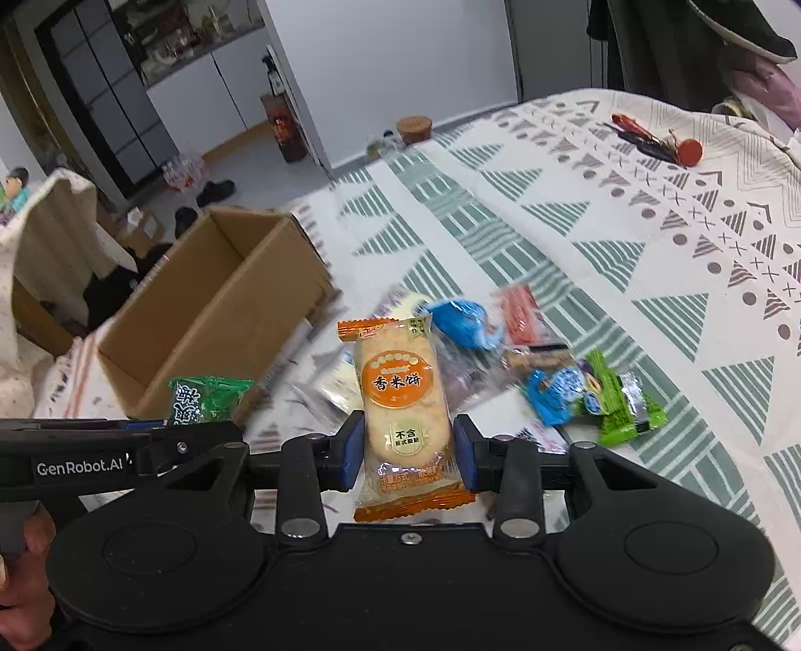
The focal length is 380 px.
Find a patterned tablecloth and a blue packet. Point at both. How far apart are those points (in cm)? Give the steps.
Patterned tablecloth: pixel (626, 261), depth ≈ 29.7 cm
Blue packet: pixel (463, 321), depth ≈ 27.5 cm
Gap across the image ≈ 16.7 cm
Depth gap = 29.7 - 27.5 = 2.2 cm
Total distance = √(gap across the image² + depth gap²) = √(16.7² + 2.2²) = 16.8 cm
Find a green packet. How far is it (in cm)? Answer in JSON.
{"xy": [203, 398], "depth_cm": 18.4}
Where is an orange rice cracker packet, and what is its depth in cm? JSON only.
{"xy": [403, 408], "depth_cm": 13.2}
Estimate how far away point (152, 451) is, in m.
0.104
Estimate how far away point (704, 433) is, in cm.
18.6
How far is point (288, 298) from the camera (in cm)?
29.9
